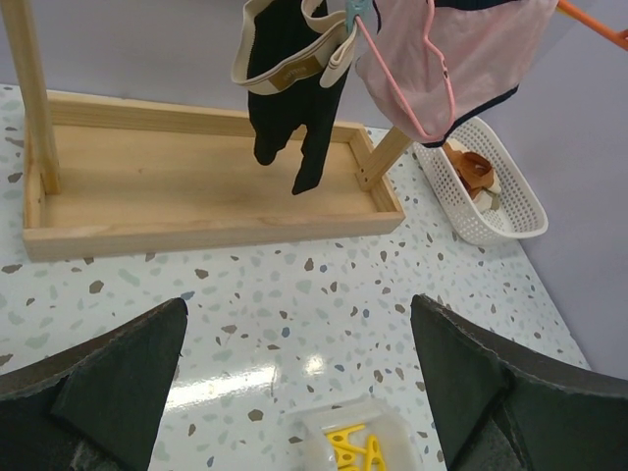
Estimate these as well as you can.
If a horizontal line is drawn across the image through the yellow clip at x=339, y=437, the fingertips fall above it.
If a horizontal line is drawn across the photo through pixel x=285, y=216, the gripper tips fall below it.
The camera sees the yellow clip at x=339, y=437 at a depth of 49 centimeters.
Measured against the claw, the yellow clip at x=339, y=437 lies right.
